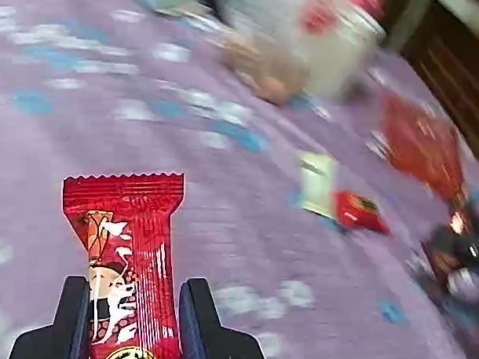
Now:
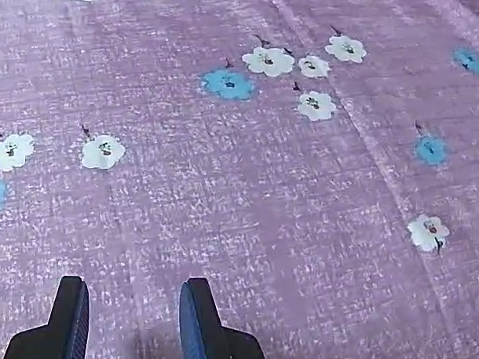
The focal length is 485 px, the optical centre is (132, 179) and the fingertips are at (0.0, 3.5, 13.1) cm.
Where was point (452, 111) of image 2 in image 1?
[370, 357]
